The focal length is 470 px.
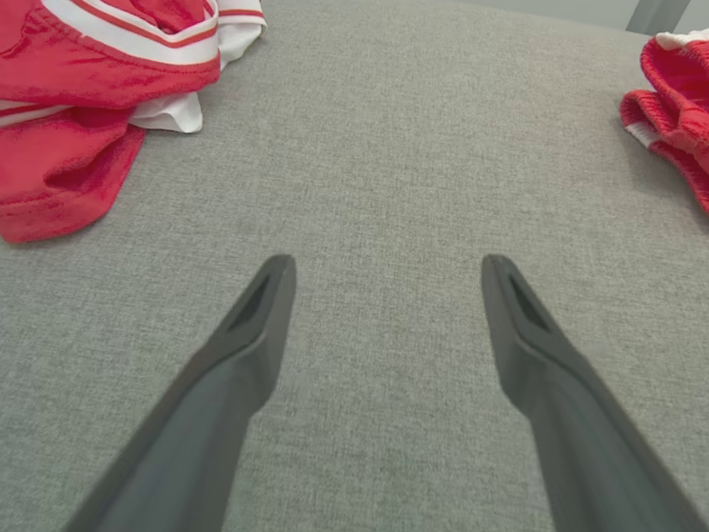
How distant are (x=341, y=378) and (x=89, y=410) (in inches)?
3.43

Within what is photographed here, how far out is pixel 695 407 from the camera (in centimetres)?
17.3

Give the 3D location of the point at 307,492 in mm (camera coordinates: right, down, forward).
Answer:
(-15, 74, 156)

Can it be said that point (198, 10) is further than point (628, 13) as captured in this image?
No

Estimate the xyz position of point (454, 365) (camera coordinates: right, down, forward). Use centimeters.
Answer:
(3.8, 3.8, 17.8)

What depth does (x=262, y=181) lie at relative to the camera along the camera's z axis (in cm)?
22.6

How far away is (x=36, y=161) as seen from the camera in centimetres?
19.4

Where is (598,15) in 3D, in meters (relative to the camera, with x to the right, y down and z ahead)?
(0.369, -0.379, 0.664)

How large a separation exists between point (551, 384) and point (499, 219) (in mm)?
156

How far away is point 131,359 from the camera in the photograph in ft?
0.57

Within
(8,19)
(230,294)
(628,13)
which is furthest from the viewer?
(628,13)

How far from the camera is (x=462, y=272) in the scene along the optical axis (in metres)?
0.20

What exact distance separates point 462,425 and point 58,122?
22.1cm

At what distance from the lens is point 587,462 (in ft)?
0.20

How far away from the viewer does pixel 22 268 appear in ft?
0.63

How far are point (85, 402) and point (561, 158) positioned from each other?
0.812ft

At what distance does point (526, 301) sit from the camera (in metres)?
0.09

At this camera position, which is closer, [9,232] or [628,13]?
[9,232]

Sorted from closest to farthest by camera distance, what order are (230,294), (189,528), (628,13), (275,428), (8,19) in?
(189,528), (275,428), (230,294), (8,19), (628,13)

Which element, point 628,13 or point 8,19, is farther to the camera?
point 628,13

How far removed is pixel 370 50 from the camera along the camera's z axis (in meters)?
0.31

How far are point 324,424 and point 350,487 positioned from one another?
0.072 ft

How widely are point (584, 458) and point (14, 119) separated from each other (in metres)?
0.26
